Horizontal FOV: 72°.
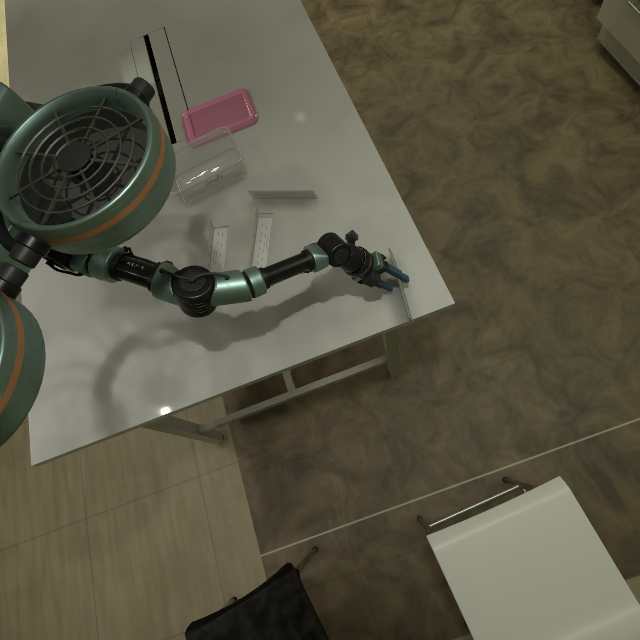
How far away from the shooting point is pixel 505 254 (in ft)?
7.338

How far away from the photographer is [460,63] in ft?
8.954

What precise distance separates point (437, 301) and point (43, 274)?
1.219m

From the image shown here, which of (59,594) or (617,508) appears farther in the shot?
(59,594)

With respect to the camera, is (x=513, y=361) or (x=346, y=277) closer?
(x=346, y=277)

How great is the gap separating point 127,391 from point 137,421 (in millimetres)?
93

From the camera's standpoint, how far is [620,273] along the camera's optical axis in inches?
82.51

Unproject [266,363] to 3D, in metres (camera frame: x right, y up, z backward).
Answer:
(-0.140, -0.114, -1.162)

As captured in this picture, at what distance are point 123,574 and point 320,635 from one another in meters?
1.101

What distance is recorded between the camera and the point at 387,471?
1.980 m

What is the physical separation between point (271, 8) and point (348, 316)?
1.287 metres

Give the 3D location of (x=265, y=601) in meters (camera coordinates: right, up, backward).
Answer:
(-0.185, -0.954, -1.500)

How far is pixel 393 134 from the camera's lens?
2633 millimetres

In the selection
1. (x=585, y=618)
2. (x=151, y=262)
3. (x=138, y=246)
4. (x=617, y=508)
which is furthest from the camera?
(x=617, y=508)

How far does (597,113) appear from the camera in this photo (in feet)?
7.954

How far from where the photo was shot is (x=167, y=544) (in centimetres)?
204.6

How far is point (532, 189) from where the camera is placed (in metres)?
2.336

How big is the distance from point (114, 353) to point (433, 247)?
5.446 ft

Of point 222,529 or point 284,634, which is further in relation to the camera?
point 222,529

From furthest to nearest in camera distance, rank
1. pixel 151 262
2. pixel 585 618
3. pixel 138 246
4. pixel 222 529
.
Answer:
pixel 222 529 > pixel 138 246 > pixel 585 618 > pixel 151 262

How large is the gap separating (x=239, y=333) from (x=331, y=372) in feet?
3.423

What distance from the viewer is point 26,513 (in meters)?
2.227

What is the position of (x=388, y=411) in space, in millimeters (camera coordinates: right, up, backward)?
(321, -428, -2071)
